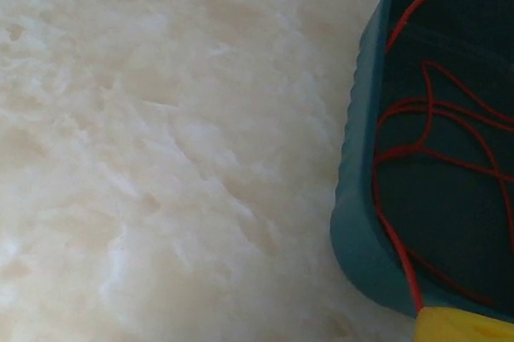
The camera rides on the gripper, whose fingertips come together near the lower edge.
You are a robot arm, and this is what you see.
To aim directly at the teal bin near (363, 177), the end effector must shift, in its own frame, down.
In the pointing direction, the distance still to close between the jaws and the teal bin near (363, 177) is 12.6 centimetres.
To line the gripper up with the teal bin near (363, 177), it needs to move 7.7 centimetres right.
